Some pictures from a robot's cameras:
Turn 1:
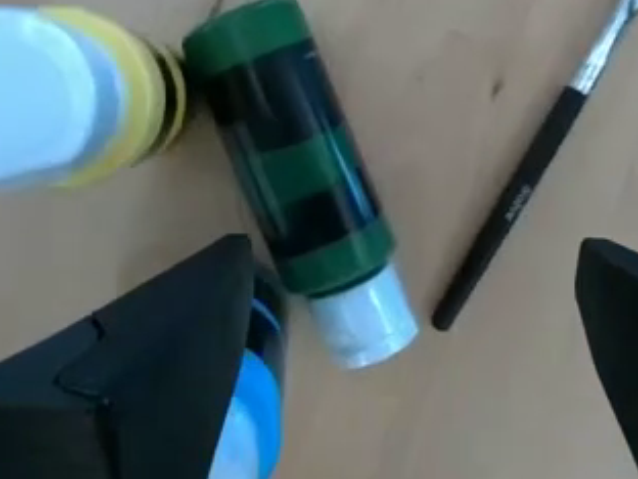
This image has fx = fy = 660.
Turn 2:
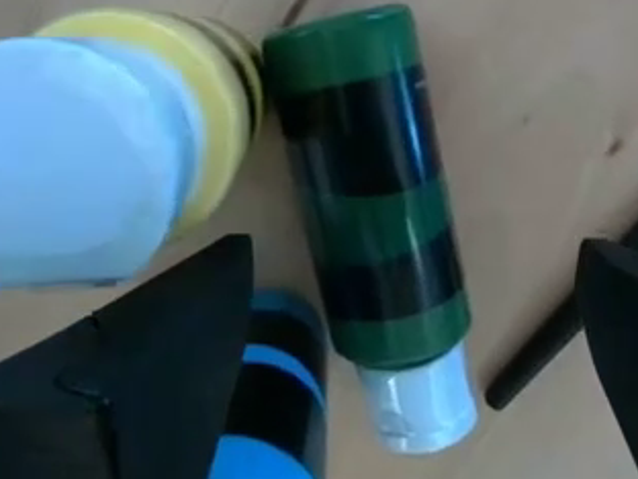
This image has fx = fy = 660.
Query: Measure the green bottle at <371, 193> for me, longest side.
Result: ~9.9 centimetres
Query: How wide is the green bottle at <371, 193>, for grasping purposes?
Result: ~3.1 centimetres
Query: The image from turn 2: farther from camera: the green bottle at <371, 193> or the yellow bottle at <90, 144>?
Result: the green bottle
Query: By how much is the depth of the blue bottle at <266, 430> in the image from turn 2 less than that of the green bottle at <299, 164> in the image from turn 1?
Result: 5.5 centimetres
